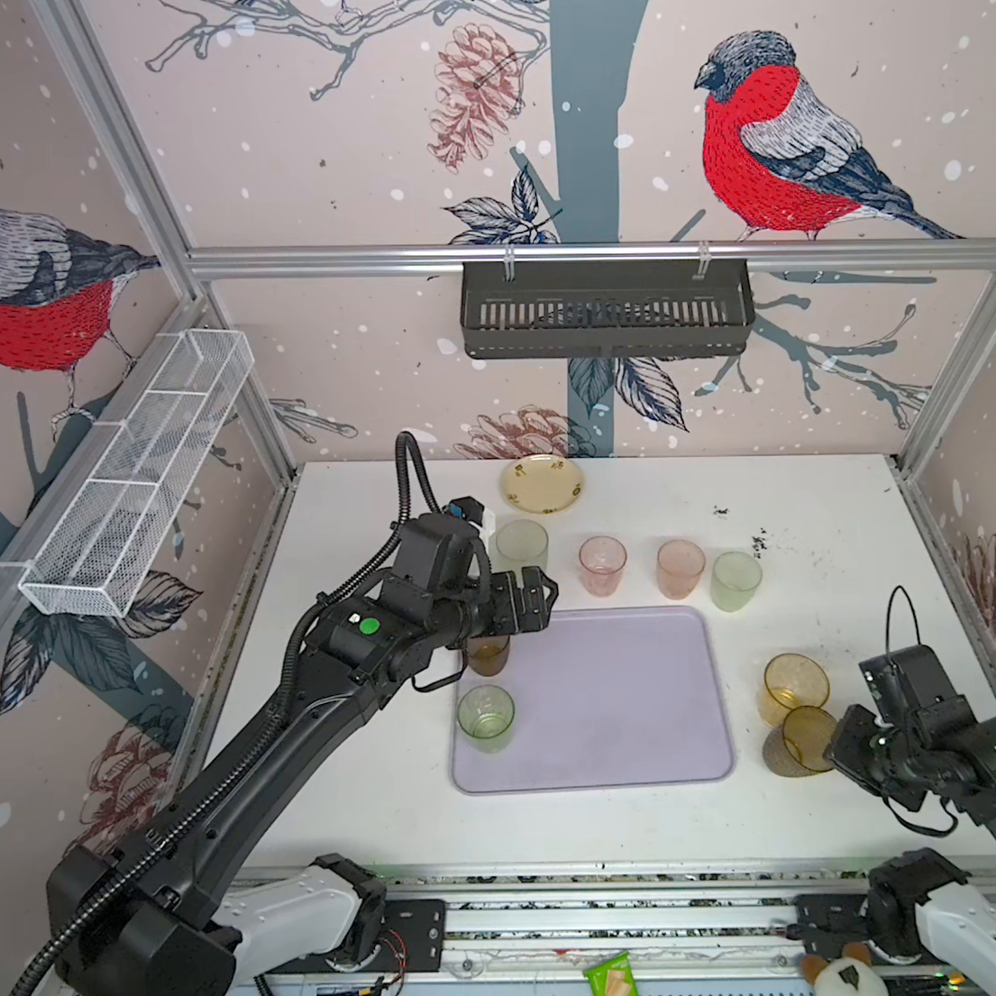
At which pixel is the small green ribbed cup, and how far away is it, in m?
(485, 711), 0.907 m
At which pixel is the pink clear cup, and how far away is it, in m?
(603, 557), 1.047 m
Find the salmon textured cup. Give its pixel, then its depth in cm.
(680, 561), 99.8 cm
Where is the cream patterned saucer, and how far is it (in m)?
(537, 484), 1.193 m
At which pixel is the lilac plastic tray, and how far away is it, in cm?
(634, 697), 93.7 cm
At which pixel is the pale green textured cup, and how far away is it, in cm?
(737, 573), 99.7 cm
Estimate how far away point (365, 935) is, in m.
0.653
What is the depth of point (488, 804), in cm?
84.5
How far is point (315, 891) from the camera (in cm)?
59.5
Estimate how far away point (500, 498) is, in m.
1.184
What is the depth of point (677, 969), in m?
0.729
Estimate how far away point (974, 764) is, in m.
0.503
